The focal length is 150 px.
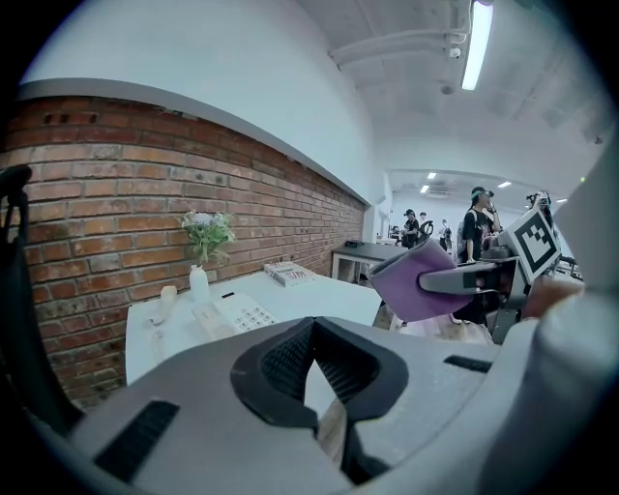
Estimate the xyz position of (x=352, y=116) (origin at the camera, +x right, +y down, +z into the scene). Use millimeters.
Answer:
(477, -1479, 1300)

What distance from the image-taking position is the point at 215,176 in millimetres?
515

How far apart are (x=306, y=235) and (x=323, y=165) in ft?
1.734

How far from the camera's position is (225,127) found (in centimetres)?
48.8

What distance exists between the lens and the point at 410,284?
186 mm

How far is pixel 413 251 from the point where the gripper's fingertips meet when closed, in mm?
164

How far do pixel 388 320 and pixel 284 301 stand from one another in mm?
1542

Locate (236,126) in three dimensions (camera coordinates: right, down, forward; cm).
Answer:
(-30.7, -50.1, 46.6)

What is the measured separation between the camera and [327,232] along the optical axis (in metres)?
1.418

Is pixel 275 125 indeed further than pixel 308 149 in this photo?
No

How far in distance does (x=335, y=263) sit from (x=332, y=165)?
965 millimetres

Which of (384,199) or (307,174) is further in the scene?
(384,199)

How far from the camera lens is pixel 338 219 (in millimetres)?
1607

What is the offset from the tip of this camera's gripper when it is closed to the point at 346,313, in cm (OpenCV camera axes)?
(11.0, 16.5, 33.3)

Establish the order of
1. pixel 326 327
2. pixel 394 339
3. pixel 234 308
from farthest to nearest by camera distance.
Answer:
pixel 234 308
pixel 326 327
pixel 394 339

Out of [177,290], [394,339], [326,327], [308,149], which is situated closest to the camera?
[394,339]

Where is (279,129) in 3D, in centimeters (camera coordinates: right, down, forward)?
(-14.9, -56.0, 57.8)

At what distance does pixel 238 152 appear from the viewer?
0.575 meters

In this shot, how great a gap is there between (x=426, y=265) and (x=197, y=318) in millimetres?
457

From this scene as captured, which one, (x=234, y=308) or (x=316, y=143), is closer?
(x=234, y=308)

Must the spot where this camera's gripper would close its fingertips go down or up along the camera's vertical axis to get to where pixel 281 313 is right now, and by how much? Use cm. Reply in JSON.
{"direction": "down", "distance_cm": 15.7}

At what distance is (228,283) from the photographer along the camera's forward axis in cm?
59.2

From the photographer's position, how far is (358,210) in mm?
2243

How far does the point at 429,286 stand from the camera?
0.160 metres

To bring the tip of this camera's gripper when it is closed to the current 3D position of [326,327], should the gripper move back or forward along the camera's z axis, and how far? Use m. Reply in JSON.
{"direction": "back", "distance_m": 0.021}

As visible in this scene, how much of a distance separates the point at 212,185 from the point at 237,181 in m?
0.124

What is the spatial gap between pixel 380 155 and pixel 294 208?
2.344 m
